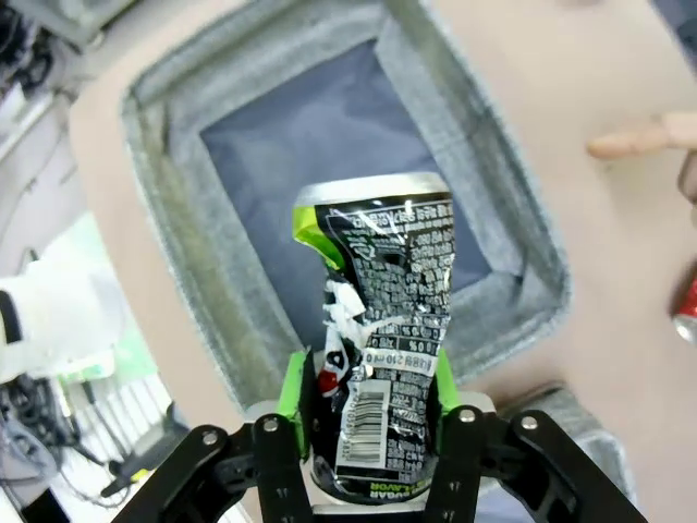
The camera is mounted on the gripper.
### Could you figure out which of the can located at (381,283) and the spot at (426,100) is farther away?
the spot at (426,100)

### Could you figure out which of the spot at (192,35) and the spot at (332,410) is farther away?
the spot at (192,35)

